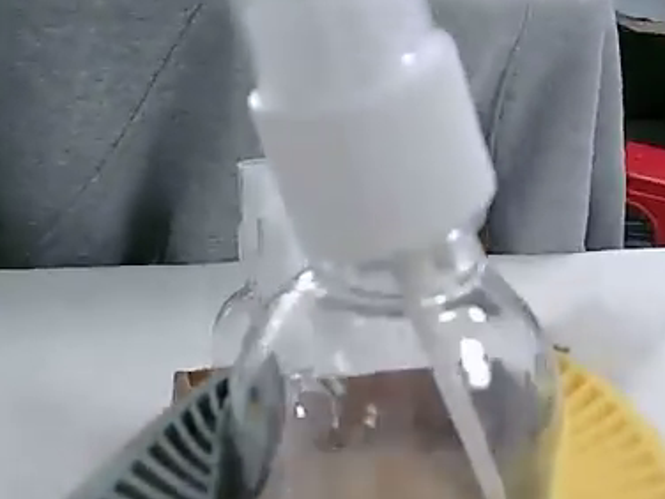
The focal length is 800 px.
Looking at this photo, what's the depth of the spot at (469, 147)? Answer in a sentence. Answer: The depth is 130 millimeters.
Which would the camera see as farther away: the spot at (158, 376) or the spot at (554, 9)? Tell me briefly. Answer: Looks like the spot at (554, 9).
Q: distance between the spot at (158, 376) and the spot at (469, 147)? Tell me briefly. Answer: About 328 millimeters.
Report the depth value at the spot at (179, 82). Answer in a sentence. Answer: The camera is 465 millimeters from the spot at (179, 82).
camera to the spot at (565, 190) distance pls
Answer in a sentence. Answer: The depth is 578 millimeters.
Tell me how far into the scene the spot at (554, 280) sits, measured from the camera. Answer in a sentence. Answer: I'd estimate 568 millimeters.
